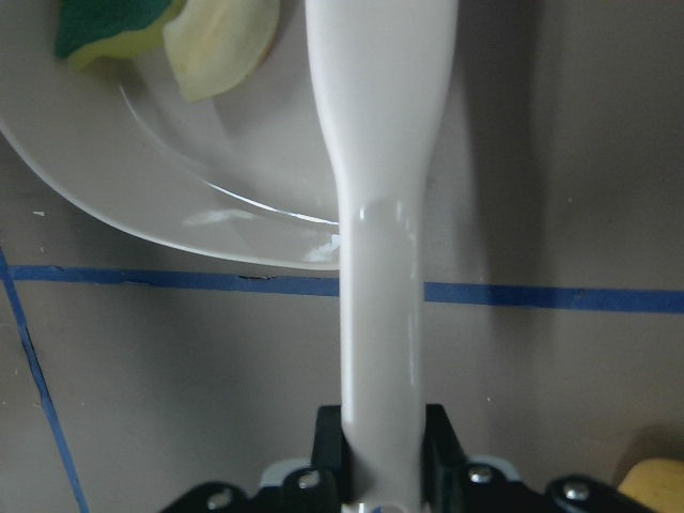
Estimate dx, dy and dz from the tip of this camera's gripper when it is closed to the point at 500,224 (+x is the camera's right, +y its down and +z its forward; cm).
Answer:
(5.3, -7.2, 4.7)

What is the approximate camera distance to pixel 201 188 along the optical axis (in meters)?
0.22

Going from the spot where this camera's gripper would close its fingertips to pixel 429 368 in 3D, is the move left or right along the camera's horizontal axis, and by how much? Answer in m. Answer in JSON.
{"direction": "right", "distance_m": 0.029}

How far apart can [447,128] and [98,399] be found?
0.28 metres

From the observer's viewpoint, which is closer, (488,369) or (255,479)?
(488,369)

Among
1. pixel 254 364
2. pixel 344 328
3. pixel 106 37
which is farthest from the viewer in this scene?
pixel 254 364

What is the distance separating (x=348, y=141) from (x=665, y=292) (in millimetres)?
146

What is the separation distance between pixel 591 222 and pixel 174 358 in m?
0.23

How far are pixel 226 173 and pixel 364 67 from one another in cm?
11.3

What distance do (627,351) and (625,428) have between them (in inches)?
1.52

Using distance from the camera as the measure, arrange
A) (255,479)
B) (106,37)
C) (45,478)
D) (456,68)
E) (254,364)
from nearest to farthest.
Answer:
(456,68) → (106,37) → (254,364) → (255,479) → (45,478)

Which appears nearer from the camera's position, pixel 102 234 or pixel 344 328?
pixel 344 328

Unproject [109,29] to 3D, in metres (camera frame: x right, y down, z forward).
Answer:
(-0.102, -0.099, 0.215)

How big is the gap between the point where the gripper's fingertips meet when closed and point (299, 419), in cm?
12.9

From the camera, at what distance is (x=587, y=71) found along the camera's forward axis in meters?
0.18

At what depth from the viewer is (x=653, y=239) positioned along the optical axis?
0.624 feet

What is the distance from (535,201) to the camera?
0.20m

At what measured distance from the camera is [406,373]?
138 mm

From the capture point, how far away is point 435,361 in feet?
0.78

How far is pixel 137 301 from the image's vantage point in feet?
0.94

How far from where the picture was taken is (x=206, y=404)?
0.30 meters

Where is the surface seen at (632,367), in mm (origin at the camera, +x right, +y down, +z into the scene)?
(122, 46, 209)

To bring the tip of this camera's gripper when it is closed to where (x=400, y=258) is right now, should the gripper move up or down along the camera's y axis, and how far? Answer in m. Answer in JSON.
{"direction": "up", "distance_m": 0.058}

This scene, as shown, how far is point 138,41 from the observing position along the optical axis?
0.22 metres

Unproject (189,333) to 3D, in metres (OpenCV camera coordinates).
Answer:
(-0.088, 0.043, 0.284)

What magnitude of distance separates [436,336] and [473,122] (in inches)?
3.87

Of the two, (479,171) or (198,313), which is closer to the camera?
(479,171)
